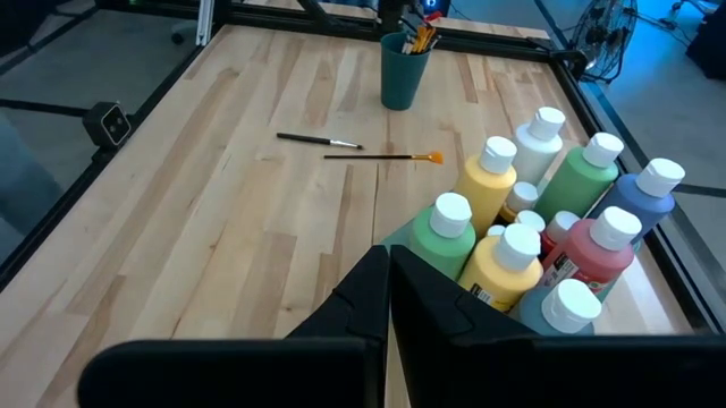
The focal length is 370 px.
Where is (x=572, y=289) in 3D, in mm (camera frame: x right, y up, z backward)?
(131, -55, -227)

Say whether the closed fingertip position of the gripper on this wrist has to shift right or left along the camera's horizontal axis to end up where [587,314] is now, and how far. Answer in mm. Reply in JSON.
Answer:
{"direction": "right", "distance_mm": 122}

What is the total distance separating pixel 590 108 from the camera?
25.94 inches

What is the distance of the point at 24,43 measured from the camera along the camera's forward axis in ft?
6.942

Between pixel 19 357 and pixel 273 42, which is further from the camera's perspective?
pixel 273 42

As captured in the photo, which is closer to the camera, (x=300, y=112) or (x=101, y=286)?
(x=101, y=286)

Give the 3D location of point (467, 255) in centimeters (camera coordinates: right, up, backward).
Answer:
(8.6, -4.5, -29.7)

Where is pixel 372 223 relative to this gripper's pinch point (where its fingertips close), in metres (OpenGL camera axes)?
(0.003, -0.011, -0.352)

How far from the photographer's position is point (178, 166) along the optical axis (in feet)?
1.633

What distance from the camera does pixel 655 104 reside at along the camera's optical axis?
8.043ft

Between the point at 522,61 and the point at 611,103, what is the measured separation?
6.890 feet

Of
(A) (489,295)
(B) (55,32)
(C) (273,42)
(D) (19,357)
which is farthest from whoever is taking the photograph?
(B) (55,32)

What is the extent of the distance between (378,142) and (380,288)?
507 millimetres

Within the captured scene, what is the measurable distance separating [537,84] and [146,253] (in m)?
0.744

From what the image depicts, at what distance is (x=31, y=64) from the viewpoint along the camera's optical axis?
2092 mm

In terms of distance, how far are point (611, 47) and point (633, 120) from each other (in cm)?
51.7

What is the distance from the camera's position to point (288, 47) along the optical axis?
75.4 cm

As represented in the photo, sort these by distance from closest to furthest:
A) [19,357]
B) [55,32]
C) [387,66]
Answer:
[19,357], [387,66], [55,32]

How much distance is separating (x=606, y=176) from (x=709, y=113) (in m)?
3.005

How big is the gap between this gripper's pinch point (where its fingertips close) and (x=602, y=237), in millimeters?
237

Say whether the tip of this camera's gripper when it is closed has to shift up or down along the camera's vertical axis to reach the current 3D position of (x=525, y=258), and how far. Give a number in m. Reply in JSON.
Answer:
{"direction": "down", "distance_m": 0.021}

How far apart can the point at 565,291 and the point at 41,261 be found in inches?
19.33

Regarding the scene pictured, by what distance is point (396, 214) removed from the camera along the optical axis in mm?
475

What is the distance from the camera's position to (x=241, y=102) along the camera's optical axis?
1.993 feet

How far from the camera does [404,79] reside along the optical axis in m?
0.578

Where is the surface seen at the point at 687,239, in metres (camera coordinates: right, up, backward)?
(1.454, -0.176, -1.621)

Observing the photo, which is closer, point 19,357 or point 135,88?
point 19,357
